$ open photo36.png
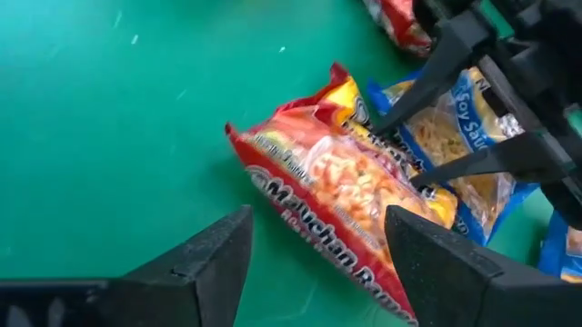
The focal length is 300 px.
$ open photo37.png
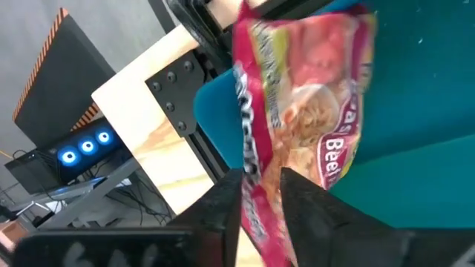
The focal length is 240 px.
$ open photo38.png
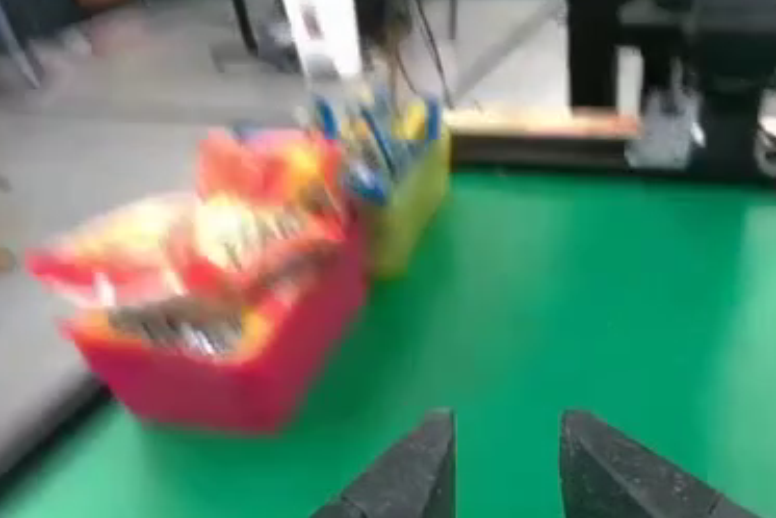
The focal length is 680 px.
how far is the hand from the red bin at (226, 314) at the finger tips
My estimate: 0.301 m.
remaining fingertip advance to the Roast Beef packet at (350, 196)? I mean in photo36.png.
Estimated 0.031 m.
